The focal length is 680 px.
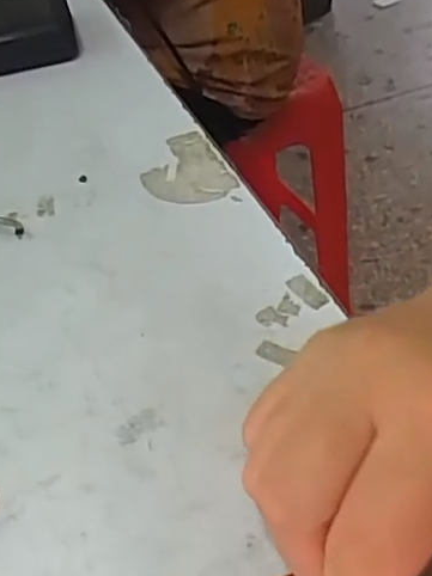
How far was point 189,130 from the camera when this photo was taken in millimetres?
372

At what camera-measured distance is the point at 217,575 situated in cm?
19.5

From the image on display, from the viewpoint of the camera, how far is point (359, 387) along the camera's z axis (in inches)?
6.61

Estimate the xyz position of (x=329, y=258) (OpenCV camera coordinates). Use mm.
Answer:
(232, -58, 1432)

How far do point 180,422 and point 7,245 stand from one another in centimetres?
13.0

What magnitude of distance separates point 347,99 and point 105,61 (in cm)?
150.1

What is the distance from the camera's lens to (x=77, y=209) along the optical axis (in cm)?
32.8

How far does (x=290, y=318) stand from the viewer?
269mm

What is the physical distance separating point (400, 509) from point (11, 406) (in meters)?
0.149

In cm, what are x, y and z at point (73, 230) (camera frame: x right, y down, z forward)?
(-6.7, -2.7, 31.7)

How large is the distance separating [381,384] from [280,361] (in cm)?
9.2

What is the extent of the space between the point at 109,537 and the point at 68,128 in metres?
0.250

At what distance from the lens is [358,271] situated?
1.396 metres

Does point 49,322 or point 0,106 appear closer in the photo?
point 49,322

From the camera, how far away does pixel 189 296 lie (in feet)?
0.924

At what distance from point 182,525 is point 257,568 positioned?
0.088 feet

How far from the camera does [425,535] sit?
15.3 centimetres

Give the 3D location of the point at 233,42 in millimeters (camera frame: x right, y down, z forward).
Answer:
(19, -279, 807)

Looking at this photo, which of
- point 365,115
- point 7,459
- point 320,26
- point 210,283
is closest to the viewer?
point 7,459

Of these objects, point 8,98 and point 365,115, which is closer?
point 8,98

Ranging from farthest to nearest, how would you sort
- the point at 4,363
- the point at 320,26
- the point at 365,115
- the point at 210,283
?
the point at 320,26, the point at 365,115, the point at 210,283, the point at 4,363

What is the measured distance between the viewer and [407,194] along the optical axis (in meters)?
1.567
